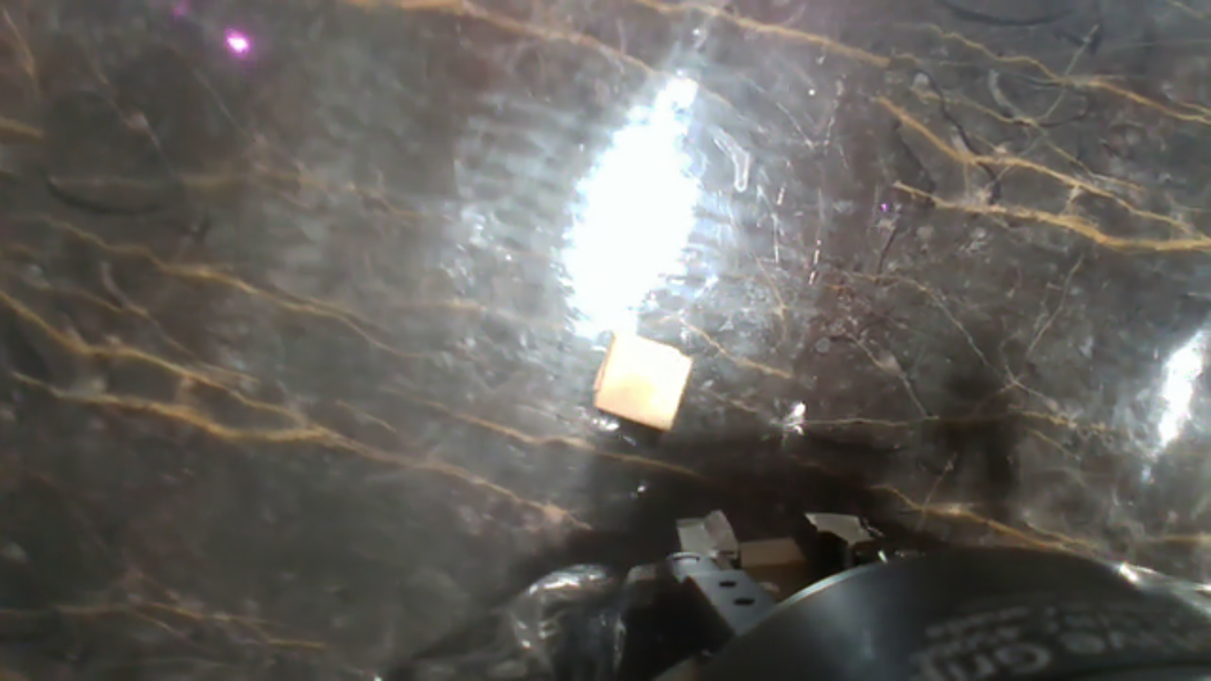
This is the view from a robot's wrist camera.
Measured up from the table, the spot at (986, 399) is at 0.0 inches.
